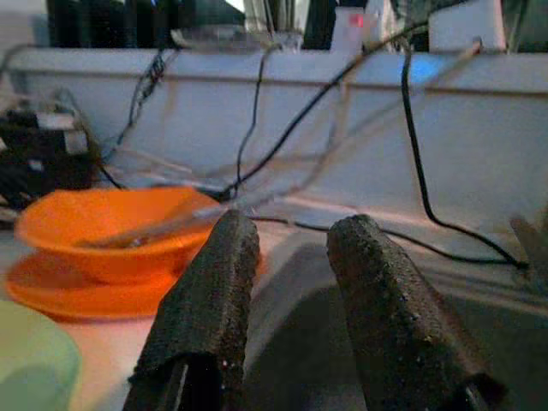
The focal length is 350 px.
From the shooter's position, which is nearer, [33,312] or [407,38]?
[33,312]

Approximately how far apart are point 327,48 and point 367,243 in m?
0.454

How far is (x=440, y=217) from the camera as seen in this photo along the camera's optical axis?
0.427 metres

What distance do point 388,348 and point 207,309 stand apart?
0.115 feet

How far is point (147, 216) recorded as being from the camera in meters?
0.399

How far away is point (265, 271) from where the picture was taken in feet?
1.195

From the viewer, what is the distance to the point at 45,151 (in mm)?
529

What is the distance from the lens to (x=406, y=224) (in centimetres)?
43.8

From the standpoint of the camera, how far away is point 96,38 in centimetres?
61.4

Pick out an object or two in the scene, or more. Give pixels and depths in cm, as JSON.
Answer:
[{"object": "orange bowl", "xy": [104, 226], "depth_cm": 37.5}]

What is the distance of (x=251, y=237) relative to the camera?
92 mm

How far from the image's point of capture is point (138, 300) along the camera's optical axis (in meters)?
0.291

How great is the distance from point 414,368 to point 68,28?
80.0 centimetres

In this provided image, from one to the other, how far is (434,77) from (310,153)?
16.8 cm

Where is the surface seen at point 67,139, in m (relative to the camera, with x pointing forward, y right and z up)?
(0.551, -0.330, 0.103)

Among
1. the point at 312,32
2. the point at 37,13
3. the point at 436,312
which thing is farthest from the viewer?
the point at 37,13

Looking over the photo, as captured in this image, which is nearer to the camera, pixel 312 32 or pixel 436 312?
pixel 436 312

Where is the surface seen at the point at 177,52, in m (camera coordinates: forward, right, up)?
(0.496, -0.136, 0.219)
